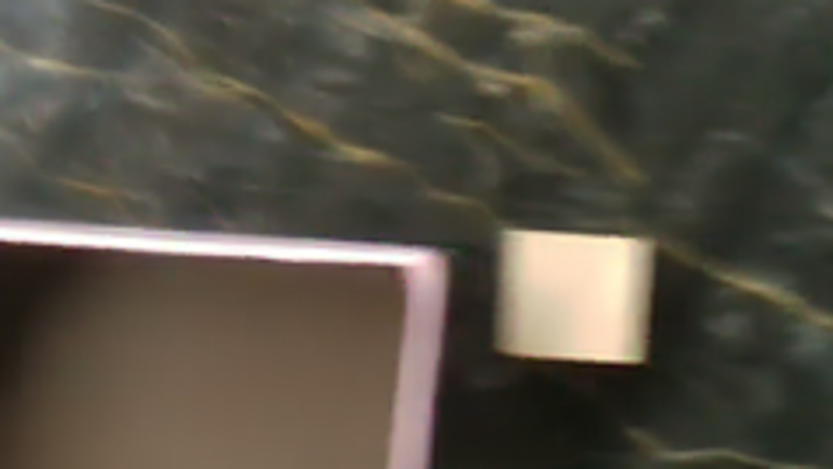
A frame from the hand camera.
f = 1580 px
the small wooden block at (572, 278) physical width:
4cm
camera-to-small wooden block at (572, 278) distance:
37cm
